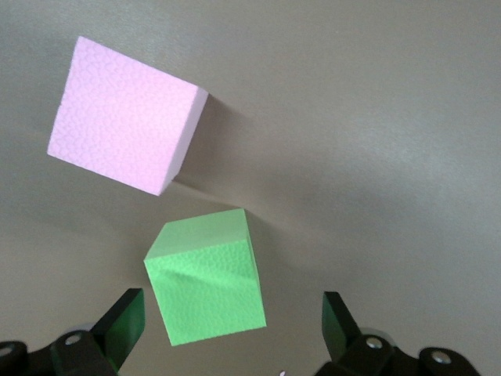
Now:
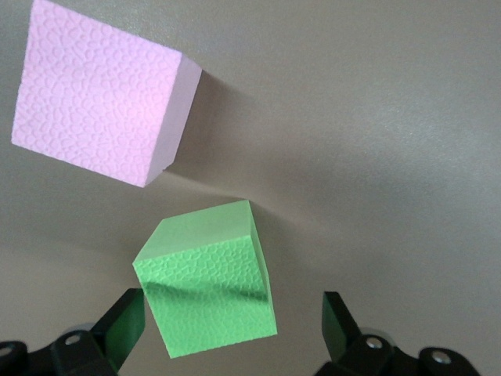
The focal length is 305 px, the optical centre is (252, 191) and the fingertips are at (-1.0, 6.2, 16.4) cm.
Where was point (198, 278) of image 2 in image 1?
[200, 275]
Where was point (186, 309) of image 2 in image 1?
[188, 302]
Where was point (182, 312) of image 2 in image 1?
[184, 305]
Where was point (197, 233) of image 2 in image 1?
[200, 236]
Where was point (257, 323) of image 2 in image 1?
[249, 316]
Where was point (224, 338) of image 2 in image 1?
[219, 328]
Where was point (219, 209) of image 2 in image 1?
[218, 216]
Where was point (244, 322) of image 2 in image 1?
[238, 315]
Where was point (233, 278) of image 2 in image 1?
[231, 276]
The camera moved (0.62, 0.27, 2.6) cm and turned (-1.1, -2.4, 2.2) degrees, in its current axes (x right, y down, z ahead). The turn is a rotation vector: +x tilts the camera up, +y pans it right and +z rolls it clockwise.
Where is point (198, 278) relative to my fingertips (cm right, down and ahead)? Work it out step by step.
In image 1: (200, 275)
Lens distortion: small
With the camera's turn undone = (200, 275) rotated by (1.1, 2.4, -2.2) degrees = (216, 270)
Disparity in x = 216 - 198 = 18 px
Pixels from centre = 216 - 252 = -36 px
Depth = (focal length * move right - pixels from centre * move ahead) / disparity = (305 * 0.62 - (-36) * 2.6) / 18 = (189.1 - (-93.6)) / 18 = 282.7 / 18 = 15.7 cm
Right of the camera = (x - centre x) * depth / focal length = (198 - 252) * 15.7 / 305 = -2.8 cm
Down from the camera = (y - centre y) * depth / focal length = (278 - 191) * 15.7 / 305 = 4.5 cm
From the fingertips = (right, down, depth) - fingertips = (-2.8, 4.5, 15.7) - (-1.0, 6.2, 16.4) = (-1.8, -1.7, -0.7) cm
Between the fingers? no
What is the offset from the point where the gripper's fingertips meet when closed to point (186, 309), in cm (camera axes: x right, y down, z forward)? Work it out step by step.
In image 1: (188, 302)
Lens distortion: small
With the camera's turn undone = (188, 302) rotated by (1.1, 2.4, -2.2) degrees = (206, 297)
Disparity in x = 206 - 186 = 20 px
Pixels from centre = 206 - 252 = -46 px
Depth = (focal length * move right - pixels from centre * move ahead) / disparity = (305 * 0.62 - (-46) * 2.6) / 20 = (189.1 - (-119.6)) / 20 = 308.7 / 20 = 15.4 cm
Right of the camera = (x - centre x) * depth / focal length = (186 - 252) * 15.4 / 305 = -3.3 cm
Down from the camera = (y - centre y) * depth / focal length = (309 - 191) * 15.4 / 305 = 6.0 cm
From the fingertips = (right, down, depth) - fingertips = (-3.3, 6.0, 15.4) - (-1.0, 6.2, 16.4) = (-2.3, -0.2, -1.0) cm
Between the fingers? maybe
